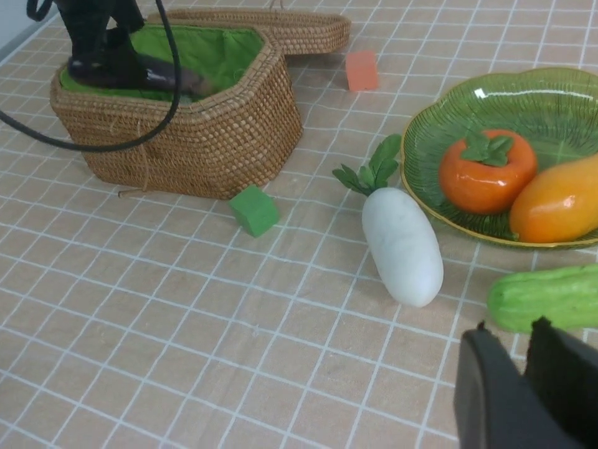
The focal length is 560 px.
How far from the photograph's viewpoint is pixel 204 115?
53.5 centimetres

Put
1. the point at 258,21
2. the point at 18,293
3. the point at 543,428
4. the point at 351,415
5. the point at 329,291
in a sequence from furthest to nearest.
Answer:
1. the point at 258,21
2. the point at 18,293
3. the point at 329,291
4. the point at 351,415
5. the point at 543,428

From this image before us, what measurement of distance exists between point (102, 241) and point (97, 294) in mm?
75

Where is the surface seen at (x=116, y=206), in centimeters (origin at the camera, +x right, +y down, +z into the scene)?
(-21.6, -2.2, 66.7)

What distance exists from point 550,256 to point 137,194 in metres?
0.45

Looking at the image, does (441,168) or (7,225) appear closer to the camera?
(441,168)

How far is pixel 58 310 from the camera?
57.6cm

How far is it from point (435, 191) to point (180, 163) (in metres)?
0.26

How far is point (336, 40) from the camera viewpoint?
71.7 centimetres

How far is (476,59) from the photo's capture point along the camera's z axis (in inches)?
28.09

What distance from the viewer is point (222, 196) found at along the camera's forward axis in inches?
24.47

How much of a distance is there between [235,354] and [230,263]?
4.14 inches

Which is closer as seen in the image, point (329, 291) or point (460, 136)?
point (329, 291)

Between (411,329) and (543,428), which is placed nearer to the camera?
(543,428)

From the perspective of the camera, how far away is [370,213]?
51.2 cm

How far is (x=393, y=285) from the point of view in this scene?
18.75 inches

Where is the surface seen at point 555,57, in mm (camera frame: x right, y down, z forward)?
(304, -198, 681)

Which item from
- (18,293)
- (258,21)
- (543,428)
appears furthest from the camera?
(258,21)

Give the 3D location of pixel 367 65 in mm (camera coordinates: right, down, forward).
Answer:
(85, -196, 703)

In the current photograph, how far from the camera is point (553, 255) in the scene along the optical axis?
1.629ft

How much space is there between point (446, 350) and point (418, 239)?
3.68 inches

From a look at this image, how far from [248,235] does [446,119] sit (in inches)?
9.70

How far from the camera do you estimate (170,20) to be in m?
0.70
